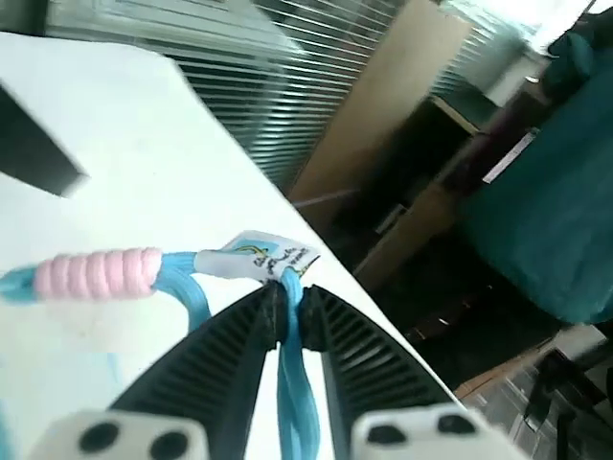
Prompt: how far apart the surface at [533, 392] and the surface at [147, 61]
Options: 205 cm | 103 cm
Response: 205 cm

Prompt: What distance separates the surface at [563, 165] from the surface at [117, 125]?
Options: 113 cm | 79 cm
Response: 79 cm

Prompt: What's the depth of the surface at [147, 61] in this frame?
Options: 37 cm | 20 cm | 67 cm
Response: 67 cm

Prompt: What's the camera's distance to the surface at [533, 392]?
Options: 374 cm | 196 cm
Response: 196 cm

